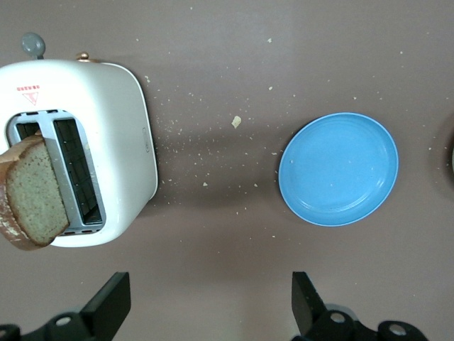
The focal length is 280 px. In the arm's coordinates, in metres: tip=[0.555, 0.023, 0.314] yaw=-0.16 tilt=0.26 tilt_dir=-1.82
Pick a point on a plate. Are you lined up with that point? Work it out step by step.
Plate: pixel (339, 166)
Spot straight below the gripper: (227, 147)
Gap right in the image ≈ 0.191 m
Gap up in the image ≈ -0.037 m
Image right, in the arm's axes = (cos(yaw), sin(yaw)) = (cos(-0.16), sin(-0.16)) = (0.987, -0.159)
Image up, in the arm's axes = (-sin(yaw), cos(yaw)) = (0.159, 0.987)
Move = gap right · image right + gap up · image up = 0.191 · (0.987, -0.159) + (-0.037) · (0.159, 0.987) = (0.183, -0.067) m
Goal = tip + move = (0.555, 0.023) + (0.183, -0.067) = (0.738, -0.044) m
Distance to move = √(0.183² + (-0.067)²) = 0.195 m
Lined up (within 0.02 m)? 0.195 ≥ 0.02, so no
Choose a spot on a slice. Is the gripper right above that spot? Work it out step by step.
Slice: pixel (33, 218)
Spot straight below the gripper: (227, 147)
Gap right in the image ≈ -0.191 m
Gap up in the image ≈ -0.018 m
Image right, in the arm's axes = (cos(yaw), sin(yaw)) = (cos(-0.16), sin(-0.16)) = (0.987, -0.159)
Image up, in the arm's axes = (-sin(yaw), cos(yaw)) = (0.159, 0.987)
Move = gap right · image right + gap up · image up = -0.191 · (0.987, -0.159) + (-0.018) · (0.159, 0.987) = (-0.191, 0.013) m
Goal = tip + move = (0.555, 0.023) + (-0.191, 0.013) = (0.364, 0.036) m
Distance to move = √((-0.191)² + 0.013²) = 0.191 m
Lined up (within 0.02 m)? 0.191 ≥ 0.02, so no
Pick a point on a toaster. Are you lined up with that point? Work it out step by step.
Toaster: pixel (87, 108)
Spot straight below the gripper: (227, 147)
Gap right in the image ≈ -0.142 m
Gap up in the image ≈ 0.084 m
Image right, in the arm's axes = (cos(yaw), sin(yaw)) = (cos(-0.16), sin(-0.16)) = (0.987, -0.159)
Image up, in the arm's axes = (-sin(yaw), cos(yaw)) = (0.159, 0.987)
Move = gap right · image right + gap up · image up = -0.142 · (0.987, -0.159) + 0.084 · (0.159, 0.987) = (-0.127, 0.105) m
Goal = tip + move = (0.555, 0.023) + (-0.127, 0.105) = (0.428, 0.128) m
Distance to move = √((-0.127)² + 0.105²) = 0.165 m
Lined up (within 0.02 m)? 0.165 ≥ 0.02, so no
